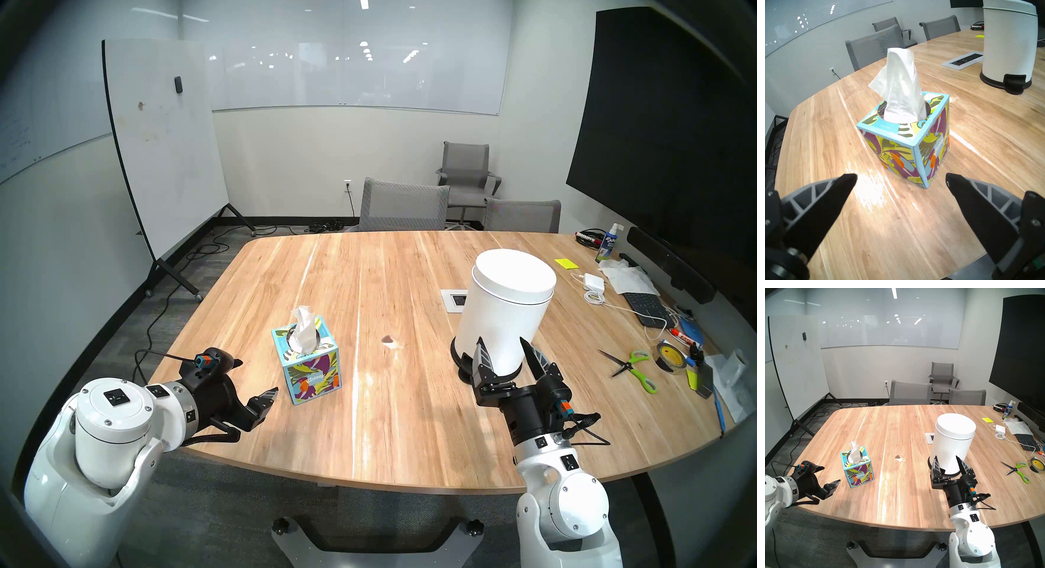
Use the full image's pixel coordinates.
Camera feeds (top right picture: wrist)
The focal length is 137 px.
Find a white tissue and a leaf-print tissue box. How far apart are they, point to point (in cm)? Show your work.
White tissue: pixel (901, 88), depth ≈ 17.4 cm
Leaf-print tissue box: pixel (904, 153), depth ≈ 18.3 cm
Difference across the image ≈ 8.4 cm
Depth difference = 18.3 − 17.4 = 0.9 cm
Total distance = √(difference across the image² + depth difference²) = √(8.4² + 0.9²) = 8.4 cm
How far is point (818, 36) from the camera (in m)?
1.839
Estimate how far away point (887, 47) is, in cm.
104.7
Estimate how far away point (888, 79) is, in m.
0.180
